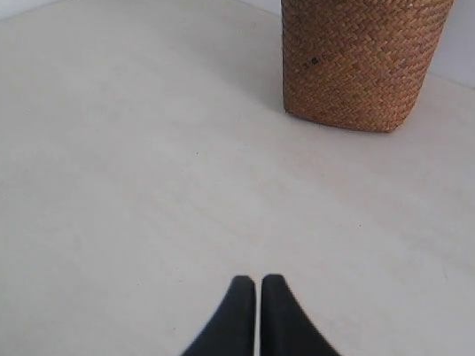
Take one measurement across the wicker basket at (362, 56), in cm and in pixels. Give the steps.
Physical size ≈ 17.7 cm
Edges: (283, 63), (430, 63)
Apparent size = 430 − 283 = 147 px
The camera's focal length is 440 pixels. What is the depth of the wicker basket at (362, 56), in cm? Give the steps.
Distance from the camera = focal length × physical size ÷ apparent size = 440 × 17.7 ÷ 147 = 53.0 cm
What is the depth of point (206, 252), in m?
0.439
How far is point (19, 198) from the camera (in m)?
0.497
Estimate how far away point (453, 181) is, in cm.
50.9
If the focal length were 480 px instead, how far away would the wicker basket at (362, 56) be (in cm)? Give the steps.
Distance from the camera = focal length × physical size ÷ apparent size = 480 × 17.7 ÷ 147 = 57.8 cm
